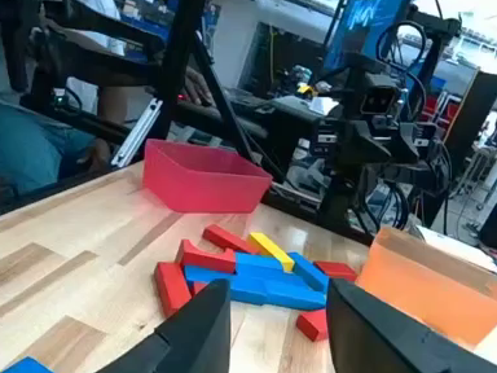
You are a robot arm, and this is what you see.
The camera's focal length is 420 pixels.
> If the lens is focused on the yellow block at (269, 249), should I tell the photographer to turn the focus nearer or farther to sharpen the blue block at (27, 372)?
Nearer
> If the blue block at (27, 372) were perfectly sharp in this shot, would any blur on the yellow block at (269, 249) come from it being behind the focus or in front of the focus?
Behind the focus
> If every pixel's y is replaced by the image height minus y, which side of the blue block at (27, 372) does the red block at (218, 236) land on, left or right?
Right
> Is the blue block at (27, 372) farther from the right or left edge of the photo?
Right
